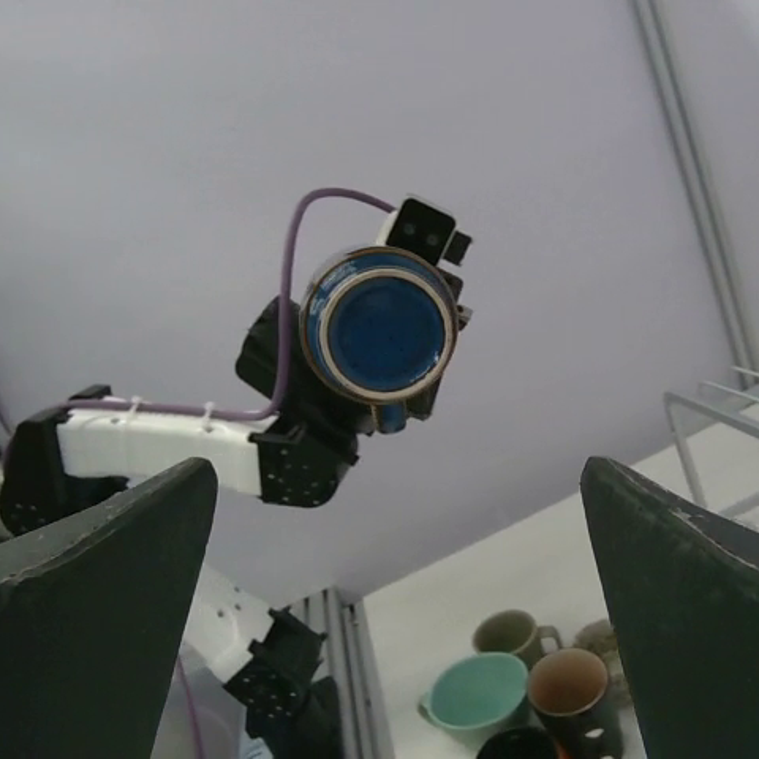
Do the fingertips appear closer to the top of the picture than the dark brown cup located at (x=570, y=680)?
Yes
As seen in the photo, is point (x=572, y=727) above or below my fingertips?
Below
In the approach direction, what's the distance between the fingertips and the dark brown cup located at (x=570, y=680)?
Around 0.058 m
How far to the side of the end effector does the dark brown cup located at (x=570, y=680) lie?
0.132 m to the right
